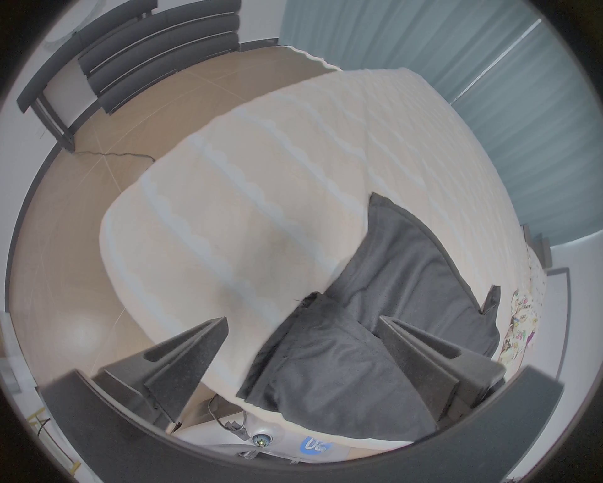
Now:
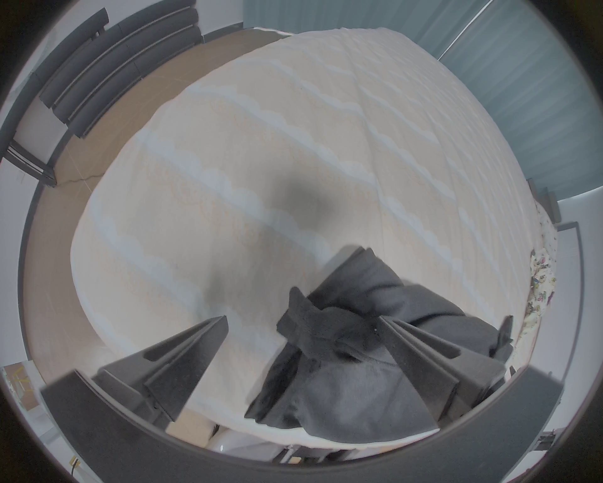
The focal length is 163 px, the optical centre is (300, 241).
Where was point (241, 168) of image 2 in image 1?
[273, 188]
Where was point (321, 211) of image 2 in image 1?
[323, 227]
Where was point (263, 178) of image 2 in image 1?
[287, 198]
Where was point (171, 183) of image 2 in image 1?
[220, 186]
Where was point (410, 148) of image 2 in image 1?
[398, 189]
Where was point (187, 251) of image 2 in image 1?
[226, 237]
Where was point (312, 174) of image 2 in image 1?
[320, 201]
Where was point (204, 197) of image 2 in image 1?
[244, 203]
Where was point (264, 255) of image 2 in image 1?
[280, 250]
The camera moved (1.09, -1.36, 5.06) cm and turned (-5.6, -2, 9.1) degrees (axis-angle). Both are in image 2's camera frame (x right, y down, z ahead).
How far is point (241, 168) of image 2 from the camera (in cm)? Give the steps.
Same point in image 1: (273, 188)
Lens distortion: too large to triangulate
Estimated depth ~ 11.1 cm
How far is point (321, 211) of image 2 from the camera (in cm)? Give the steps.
Same point in image 1: (323, 227)
Lens distortion: small
With the camera's turn undone = (323, 227) rotated by (5.6, 2, -9.1) degrees = (325, 207)
Disparity in x = 325 - 321 = 4 px, too small to triangulate
Estimated depth ~ 12.0 cm
